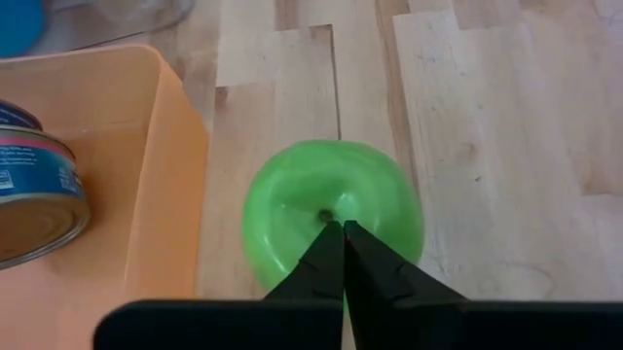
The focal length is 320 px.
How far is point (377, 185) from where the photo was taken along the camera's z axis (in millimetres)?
121

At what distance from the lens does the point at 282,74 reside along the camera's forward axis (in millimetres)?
225

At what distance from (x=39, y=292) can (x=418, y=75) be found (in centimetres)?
28.0

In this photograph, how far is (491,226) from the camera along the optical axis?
0.573 feet

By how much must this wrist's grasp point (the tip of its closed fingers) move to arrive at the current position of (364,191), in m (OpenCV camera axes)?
(0.009, -0.014, 0.011)

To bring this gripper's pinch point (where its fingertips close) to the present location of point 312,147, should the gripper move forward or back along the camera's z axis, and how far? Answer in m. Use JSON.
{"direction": "forward", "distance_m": 0.020}

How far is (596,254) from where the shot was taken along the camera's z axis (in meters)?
0.164

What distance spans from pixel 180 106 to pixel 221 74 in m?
0.071

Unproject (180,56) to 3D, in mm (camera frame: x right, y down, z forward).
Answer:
(-103, -93, 242)

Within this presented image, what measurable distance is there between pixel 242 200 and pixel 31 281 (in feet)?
0.474

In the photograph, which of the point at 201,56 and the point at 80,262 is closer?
the point at 80,262

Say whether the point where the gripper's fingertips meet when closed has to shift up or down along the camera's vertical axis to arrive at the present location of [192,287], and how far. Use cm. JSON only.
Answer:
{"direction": "down", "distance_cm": 4.4}

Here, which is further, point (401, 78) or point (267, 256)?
point (401, 78)

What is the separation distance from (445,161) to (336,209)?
0.102 meters

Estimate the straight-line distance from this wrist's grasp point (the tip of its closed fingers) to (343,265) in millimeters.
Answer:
37

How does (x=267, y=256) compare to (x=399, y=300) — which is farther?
(x=267, y=256)

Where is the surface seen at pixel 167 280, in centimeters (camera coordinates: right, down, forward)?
(-7.2, 5.1, 15.5)

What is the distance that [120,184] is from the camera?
0.695 ft

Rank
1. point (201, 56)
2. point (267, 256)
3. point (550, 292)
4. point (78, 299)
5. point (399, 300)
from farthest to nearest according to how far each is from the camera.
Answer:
1. point (201, 56)
2. point (78, 299)
3. point (550, 292)
4. point (267, 256)
5. point (399, 300)

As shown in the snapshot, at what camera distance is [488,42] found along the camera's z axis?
0.212 meters

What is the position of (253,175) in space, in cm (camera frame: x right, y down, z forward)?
(-3.9, -0.1, 20.3)

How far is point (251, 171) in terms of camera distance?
0.669 ft

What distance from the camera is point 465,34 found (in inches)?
8.51

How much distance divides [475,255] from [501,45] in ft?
0.467

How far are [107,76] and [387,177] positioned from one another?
16.8cm

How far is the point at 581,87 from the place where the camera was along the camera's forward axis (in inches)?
7.62

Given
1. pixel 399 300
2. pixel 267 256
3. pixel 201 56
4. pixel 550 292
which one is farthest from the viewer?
pixel 201 56
